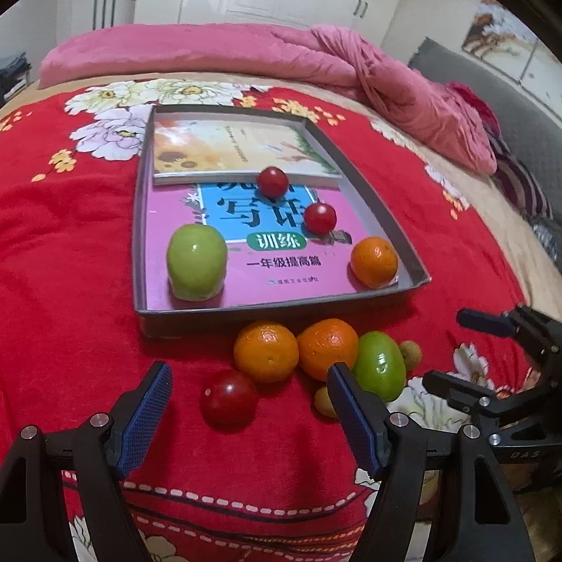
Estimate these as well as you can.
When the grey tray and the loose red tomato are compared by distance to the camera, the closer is the loose red tomato.
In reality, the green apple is 35 mm wide.
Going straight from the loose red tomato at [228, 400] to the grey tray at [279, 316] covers 58 mm.
